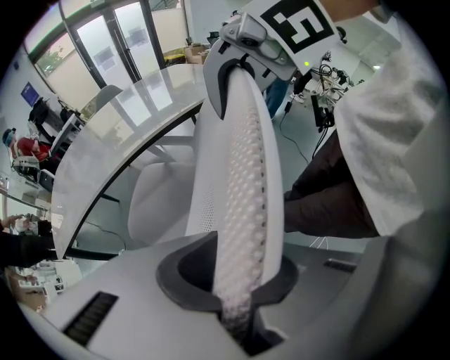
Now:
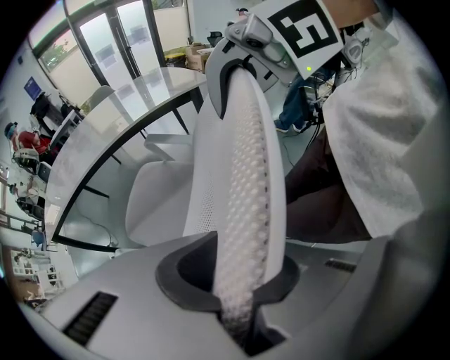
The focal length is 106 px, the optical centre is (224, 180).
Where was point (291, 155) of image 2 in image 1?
[300, 150]
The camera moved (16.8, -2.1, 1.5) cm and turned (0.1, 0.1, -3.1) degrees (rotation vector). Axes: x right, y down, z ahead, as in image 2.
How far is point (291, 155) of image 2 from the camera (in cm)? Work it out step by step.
In image 1: (300, 150)
Lens distortion: too large to triangulate
Depth by eye ≈ 107.1 cm
